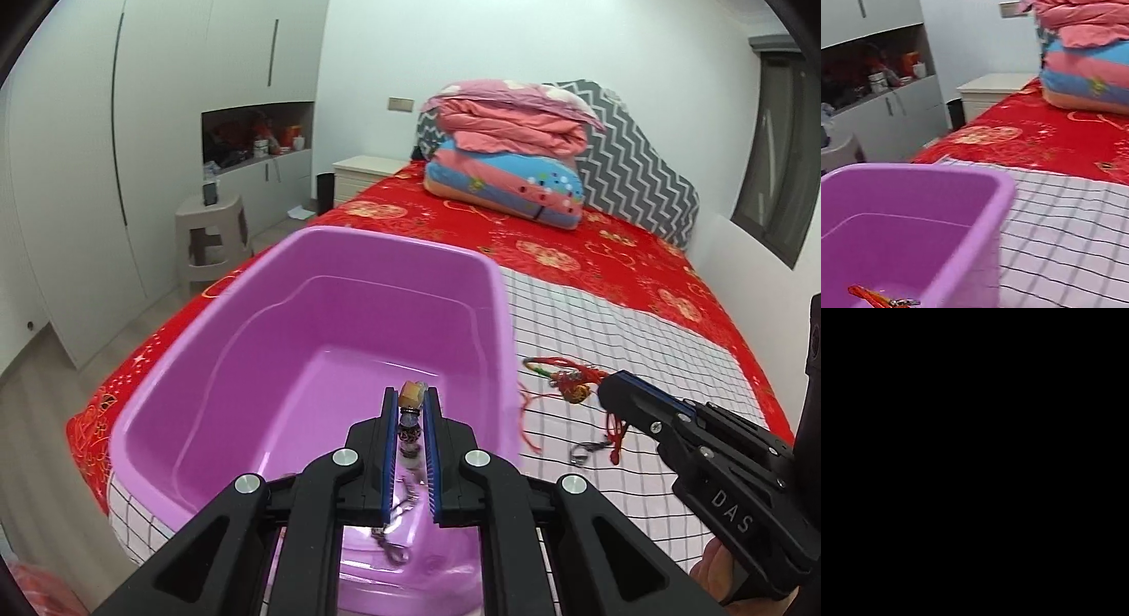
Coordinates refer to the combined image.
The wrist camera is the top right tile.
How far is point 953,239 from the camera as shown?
40.0 cm

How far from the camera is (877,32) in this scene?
201.9 centimetres

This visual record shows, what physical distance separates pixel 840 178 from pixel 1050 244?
32.8 cm

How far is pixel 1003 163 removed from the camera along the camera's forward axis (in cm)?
84.7

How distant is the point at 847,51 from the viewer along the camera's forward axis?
226.5 centimetres

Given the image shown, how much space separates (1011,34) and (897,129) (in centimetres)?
93.4

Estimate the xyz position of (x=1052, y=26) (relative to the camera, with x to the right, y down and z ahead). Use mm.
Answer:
(273, -434, 1136)

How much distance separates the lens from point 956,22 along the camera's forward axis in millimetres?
2253

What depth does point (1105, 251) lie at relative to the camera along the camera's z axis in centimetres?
51.1

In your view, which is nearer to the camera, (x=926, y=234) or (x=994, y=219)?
(x=994, y=219)

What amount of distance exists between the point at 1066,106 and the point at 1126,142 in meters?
0.306

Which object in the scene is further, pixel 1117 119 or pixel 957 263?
pixel 1117 119

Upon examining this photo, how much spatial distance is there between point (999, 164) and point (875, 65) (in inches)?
68.57

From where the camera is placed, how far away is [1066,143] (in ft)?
3.091

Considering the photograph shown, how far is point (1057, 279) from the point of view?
46.1 centimetres

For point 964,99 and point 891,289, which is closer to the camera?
point 891,289

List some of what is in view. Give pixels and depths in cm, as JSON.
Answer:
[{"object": "purple plastic tub", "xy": [982, 217], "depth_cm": 28.2}]

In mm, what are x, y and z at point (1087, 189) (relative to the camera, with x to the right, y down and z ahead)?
(225, 59, 686)
